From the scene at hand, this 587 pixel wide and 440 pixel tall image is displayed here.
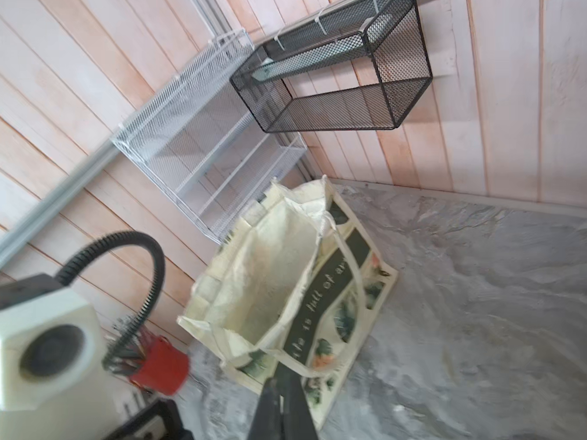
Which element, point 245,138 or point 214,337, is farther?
point 245,138

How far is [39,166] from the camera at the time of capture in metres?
0.536

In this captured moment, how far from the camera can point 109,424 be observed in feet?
0.458

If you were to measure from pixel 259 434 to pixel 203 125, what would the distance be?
624 millimetres

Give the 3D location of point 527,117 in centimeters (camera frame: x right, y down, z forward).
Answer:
(34.6, -14.3, 46.1)

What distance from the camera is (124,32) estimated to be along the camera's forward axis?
1.922 ft

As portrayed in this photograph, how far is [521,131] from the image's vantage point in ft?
1.573

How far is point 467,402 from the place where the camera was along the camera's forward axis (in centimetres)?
39.7

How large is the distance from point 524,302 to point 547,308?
0.024 m

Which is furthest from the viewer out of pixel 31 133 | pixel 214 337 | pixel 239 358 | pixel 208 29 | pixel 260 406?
pixel 208 29

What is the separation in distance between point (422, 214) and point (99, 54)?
716 millimetres

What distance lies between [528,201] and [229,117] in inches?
23.54

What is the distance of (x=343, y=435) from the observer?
441 millimetres

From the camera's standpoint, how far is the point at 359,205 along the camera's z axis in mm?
735

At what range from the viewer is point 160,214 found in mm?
695

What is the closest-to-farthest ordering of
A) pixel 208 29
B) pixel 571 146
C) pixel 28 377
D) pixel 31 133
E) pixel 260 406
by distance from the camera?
pixel 260 406
pixel 28 377
pixel 571 146
pixel 31 133
pixel 208 29

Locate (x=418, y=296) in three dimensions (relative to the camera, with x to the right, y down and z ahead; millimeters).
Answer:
(214, 124, 520)

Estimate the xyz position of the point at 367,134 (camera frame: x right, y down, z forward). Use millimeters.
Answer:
(166, -184, 688)

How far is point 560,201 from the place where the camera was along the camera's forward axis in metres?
0.517

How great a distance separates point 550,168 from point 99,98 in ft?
2.687

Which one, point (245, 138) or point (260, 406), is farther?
point (245, 138)

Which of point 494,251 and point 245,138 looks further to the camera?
point 245,138

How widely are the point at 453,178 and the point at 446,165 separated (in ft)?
0.105
